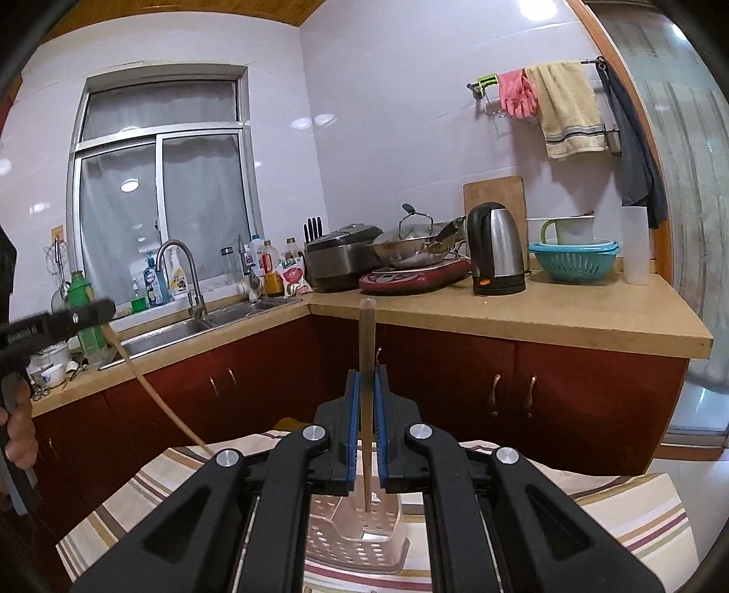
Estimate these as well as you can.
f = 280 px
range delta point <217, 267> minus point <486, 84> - 671 millimeters.
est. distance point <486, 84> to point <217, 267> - 1560 millimeters.
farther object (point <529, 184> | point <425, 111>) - Point <425, 111>.
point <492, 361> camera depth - 522 millimeters.
